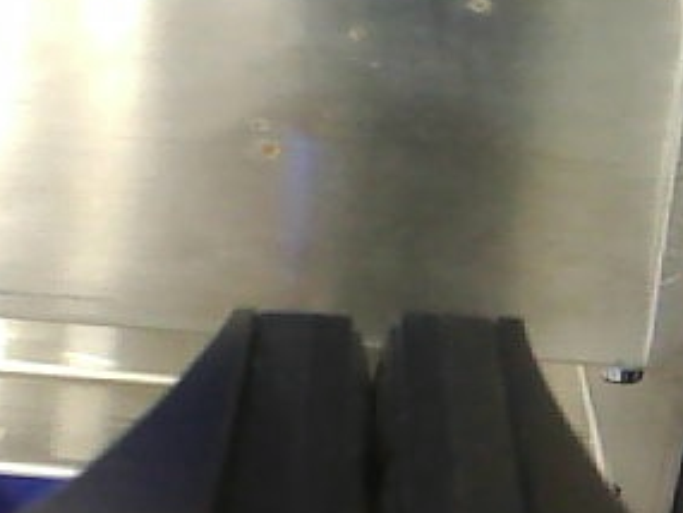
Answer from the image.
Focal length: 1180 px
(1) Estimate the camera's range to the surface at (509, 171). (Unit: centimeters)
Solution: It's 19.6 cm away.
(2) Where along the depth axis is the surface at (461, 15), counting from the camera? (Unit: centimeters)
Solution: About 18.5 cm.
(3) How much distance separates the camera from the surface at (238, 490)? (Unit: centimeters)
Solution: Looks like 8.4 cm.
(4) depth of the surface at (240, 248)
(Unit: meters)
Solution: The depth is 0.202 m.
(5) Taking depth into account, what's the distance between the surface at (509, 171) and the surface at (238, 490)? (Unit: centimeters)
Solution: About 12.1 cm, straight-line.
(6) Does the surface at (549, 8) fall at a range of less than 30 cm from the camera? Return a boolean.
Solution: true
